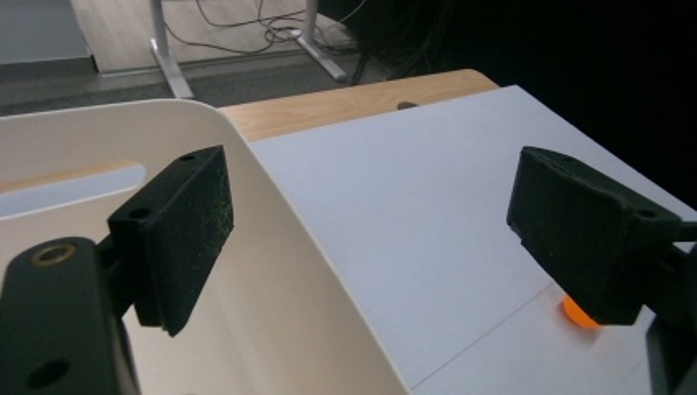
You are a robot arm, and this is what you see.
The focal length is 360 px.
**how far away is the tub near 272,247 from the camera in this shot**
20.3cm

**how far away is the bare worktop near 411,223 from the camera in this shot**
38.1cm

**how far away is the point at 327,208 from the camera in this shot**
37.1cm

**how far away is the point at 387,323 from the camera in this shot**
29.8cm

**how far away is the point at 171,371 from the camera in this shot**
23.8cm

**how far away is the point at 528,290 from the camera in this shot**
35.4cm

